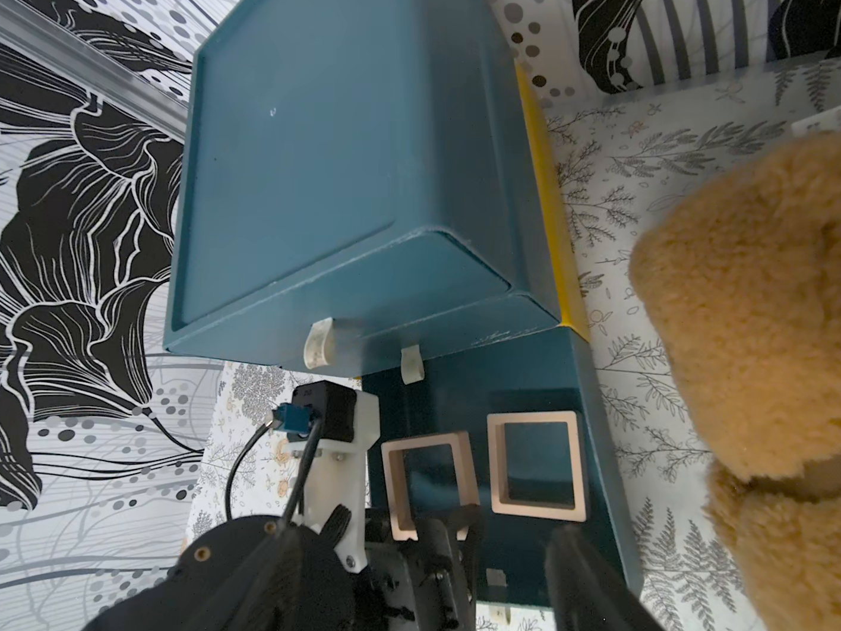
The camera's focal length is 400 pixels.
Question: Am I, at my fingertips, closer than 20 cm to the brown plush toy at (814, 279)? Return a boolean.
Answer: True

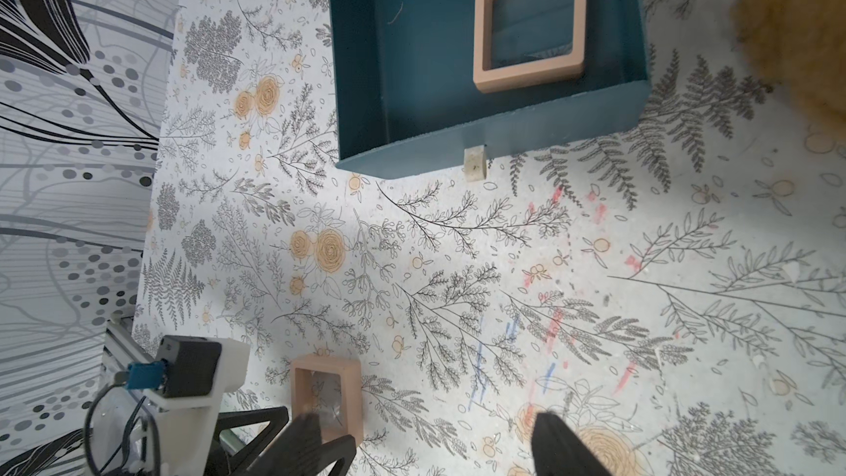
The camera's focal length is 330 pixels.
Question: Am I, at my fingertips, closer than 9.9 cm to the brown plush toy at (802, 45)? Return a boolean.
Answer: False

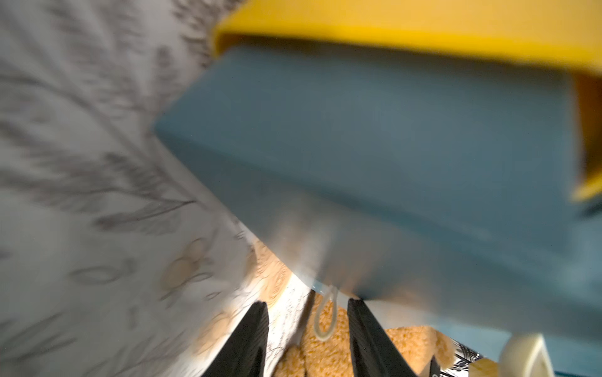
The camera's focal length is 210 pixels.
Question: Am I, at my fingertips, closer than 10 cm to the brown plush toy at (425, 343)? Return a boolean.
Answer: False

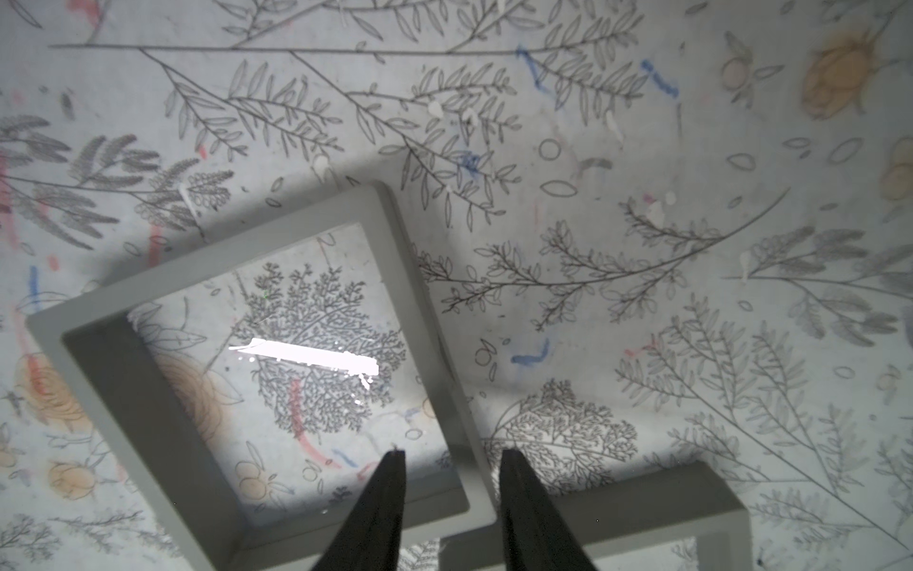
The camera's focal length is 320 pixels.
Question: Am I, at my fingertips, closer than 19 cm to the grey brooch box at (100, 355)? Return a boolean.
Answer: True

